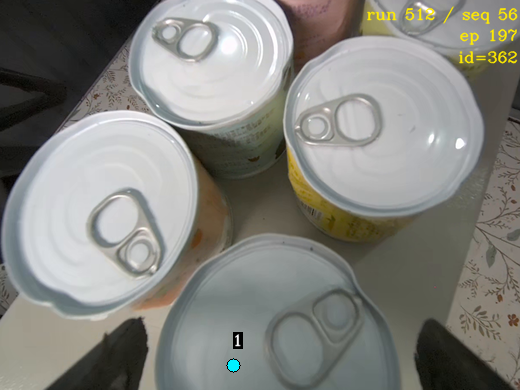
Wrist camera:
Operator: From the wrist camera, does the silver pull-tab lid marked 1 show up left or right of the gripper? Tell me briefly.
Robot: left
